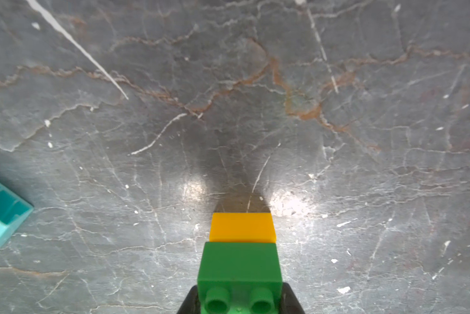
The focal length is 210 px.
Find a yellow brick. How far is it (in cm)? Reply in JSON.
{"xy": [243, 227], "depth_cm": 10.1}
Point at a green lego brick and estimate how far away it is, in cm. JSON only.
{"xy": [240, 270], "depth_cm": 8.0}
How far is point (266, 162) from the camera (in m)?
0.102
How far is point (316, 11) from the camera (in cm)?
7.8
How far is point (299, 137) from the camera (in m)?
0.097
